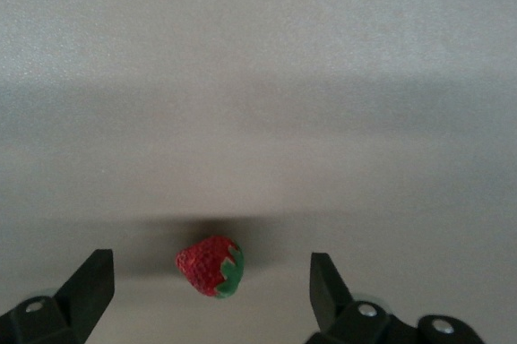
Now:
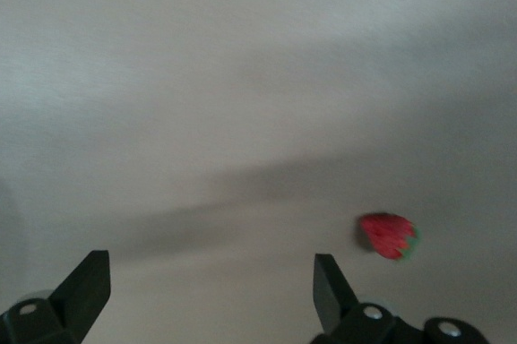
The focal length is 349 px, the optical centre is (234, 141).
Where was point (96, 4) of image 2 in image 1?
out of view
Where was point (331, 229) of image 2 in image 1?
[110, 212]
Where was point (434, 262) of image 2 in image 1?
[247, 277]
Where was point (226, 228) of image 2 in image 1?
out of view
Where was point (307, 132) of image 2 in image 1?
[81, 72]
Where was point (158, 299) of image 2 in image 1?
out of view
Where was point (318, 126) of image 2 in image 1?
[97, 66]
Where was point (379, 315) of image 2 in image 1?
on the gripper
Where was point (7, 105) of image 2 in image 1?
out of view
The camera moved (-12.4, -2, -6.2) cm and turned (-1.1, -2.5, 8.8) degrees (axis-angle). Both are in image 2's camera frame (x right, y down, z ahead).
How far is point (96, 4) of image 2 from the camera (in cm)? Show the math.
Match in image 1: out of view, so can't triangulate
Depth by eye ≈ 21.9 cm
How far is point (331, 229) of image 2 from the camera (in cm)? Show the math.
Match in image 1: (110, 212)
Lens distortion: small
Without the rotation = (110, 212) rotated by (1.1, 2.5, -8.8) degrees = (139, 221)
Parallax in x = 139 - 331 = -192 px
Pixels from centre = 139 - 234 = -95 px
Depth = (focal length * move right - pixels from centre * move ahead) / parallax = (349 * (-12.4) - (-95) * (-6.2)) / (-192) = (-4327.6 - 589) / (-192) = -4916.6 / (-192) = 25.6 cm
